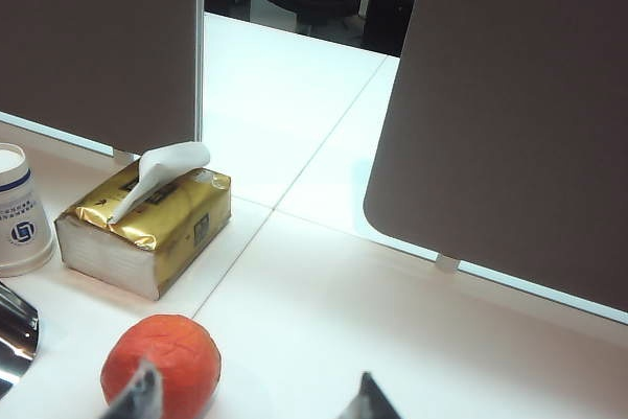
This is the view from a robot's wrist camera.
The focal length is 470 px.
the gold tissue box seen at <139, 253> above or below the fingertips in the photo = above
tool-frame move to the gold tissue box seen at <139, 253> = 127 mm to the left, 146 mm down and 254 mm forward
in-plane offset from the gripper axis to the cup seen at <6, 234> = 239 mm to the left and 136 mm down
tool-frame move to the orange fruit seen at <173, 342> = 72 mm to the left, 140 mm down and 151 mm forward
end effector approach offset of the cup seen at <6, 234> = 266 mm
